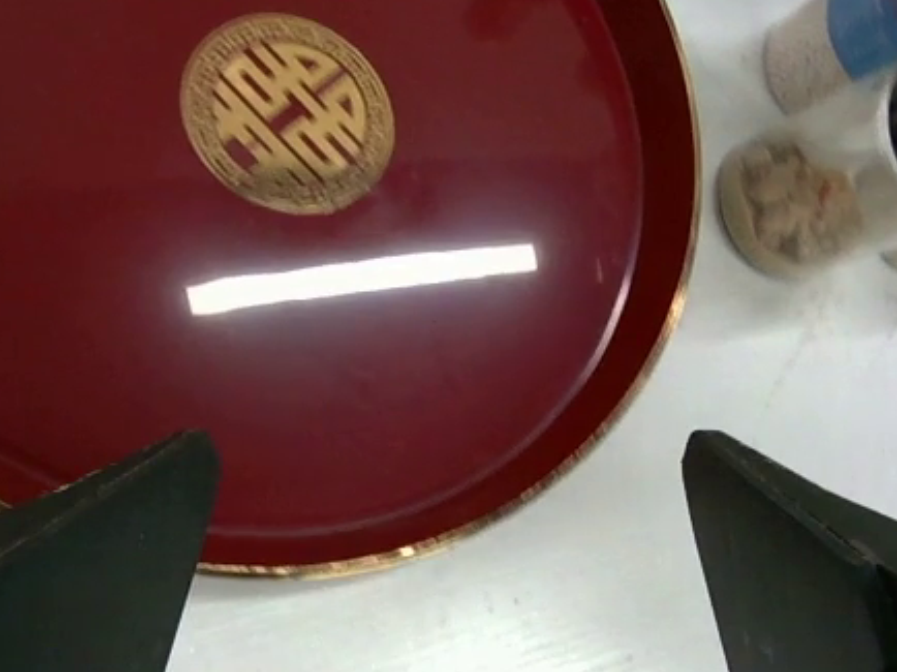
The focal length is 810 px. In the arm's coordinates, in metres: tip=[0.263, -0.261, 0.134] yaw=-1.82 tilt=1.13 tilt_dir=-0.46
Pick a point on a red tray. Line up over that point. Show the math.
Red tray: at (511, 102)
Spot straight below the gripper: (309, 483)
Gap right in the picture ≈ 0.071 m
Gap up in the picture ≈ 0.144 m
Picture right, in the arm's axes = (cos(yaw), sin(yaw)) = (cos(-1.82), sin(-1.82)) = (-0.247, -0.969)
Picture up, in the arm's axes = (-sin(yaw), cos(yaw)) = (0.969, -0.247)
Move = gap right * picture right + gap up * picture up = 0.071 * (-0.247, -0.969) + 0.144 * (0.969, -0.247) = (0.122, -0.104) m
New position = tip + move = (0.263, -0.261) + (0.122, -0.104) = (0.385, -0.365) m
Distance to move = sqrt(0.122^2 + (-0.104)^2) = 0.160 m
Lined up before the move (within 0.02 m)? 0.160 >= 0.02, so no
